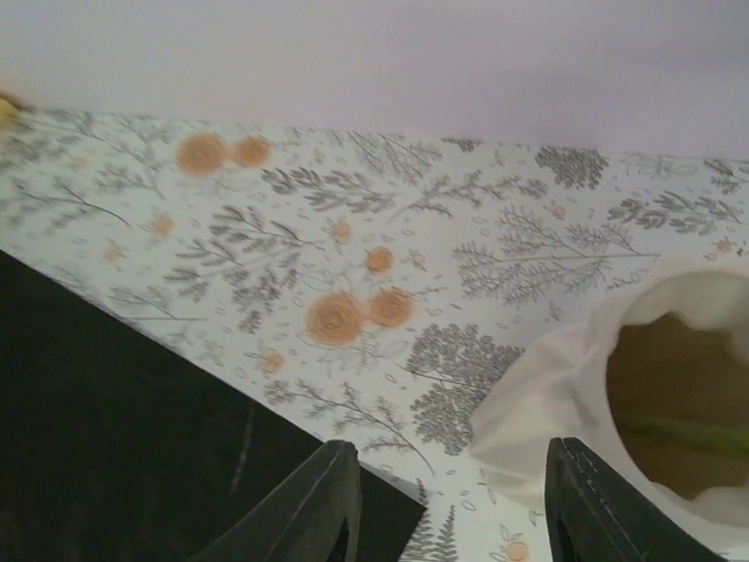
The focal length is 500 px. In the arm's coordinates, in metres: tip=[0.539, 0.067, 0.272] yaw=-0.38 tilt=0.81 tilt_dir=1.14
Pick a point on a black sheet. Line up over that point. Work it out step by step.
Black sheet: at (101, 432)
Spot straight below the gripper: (445, 473)
Error right in the picture ≈ -0.232 m
Error up in the picture ≈ 0.024 m
Picture right, in the arm's axes = (cos(yaw), sin(yaw)) = (cos(-0.38), sin(-0.38)) = (0.929, -0.371)
Picture up, in the arm's axes = (-sin(yaw), cos(yaw)) = (0.371, 0.929)
Move = error right × picture right + error up × picture up = -0.232 × (0.929, -0.371) + 0.024 × (0.371, 0.929) = (-0.207, 0.108) m
New position = tip + move = (0.539, 0.067) + (-0.207, 0.108) = (0.332, 0.175) m
Length of the move = √((-0.207)² + 0.108²) = 0.233 m
Lined up to begin with (within 0.02 m)? 0.233 ≥ 0.02, so no
